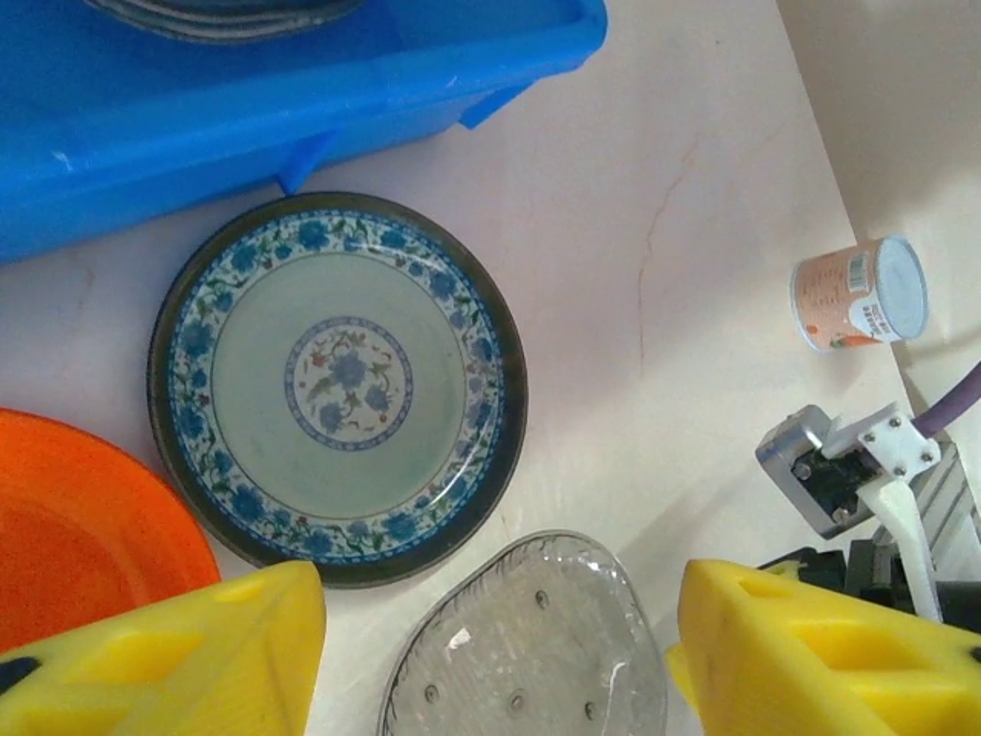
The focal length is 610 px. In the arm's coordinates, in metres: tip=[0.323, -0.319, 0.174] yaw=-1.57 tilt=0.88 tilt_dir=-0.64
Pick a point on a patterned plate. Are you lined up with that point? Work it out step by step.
Patterned plate: at (339, 385)
Going straight down, the gripper lands at: (263, 542)
Error right in the picture ≈ 0.027 m
Error up in the picture ≈ 0.058 m
Picture right, in the arm's axes = (cos(yaw), sin(yaw)) = (cos(-1.57), sin(-1.57)) = (0.001, -1.000)
Picture up, in the arm's axes = (-sin(yaw), cos(yaw)) = (1.000, 0.001)
Move = error right × picture right + error up × picture up = 0.027 × (0.001, -1.000) + 0.058 × (1.000, 0.001) = (0.058, -0.027) m
Goal = tip + move = (0.323, -0.319) + (0.058, -0.027) = (0.381, -0.346) m
Distance to move = √(0.058² + (-0.027)²) = 0.064 m
Lined up (within 0.02 m)? 0.064 ≥ 0.02, so no
